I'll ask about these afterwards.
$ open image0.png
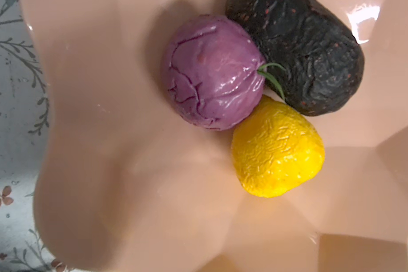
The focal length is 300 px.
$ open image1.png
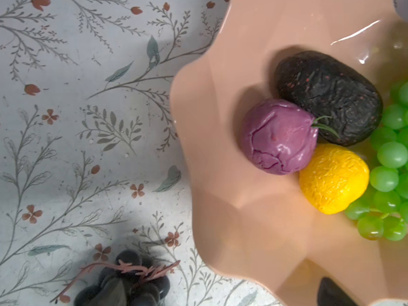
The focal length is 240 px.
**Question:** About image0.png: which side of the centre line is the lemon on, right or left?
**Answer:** right

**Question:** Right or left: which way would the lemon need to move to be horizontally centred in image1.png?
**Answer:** left

